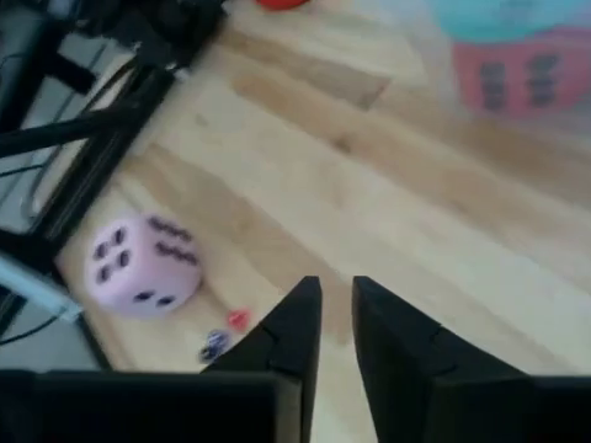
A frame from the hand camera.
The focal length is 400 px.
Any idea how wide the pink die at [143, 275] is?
about 104 mm
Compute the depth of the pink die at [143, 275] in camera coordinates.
about 348 mm
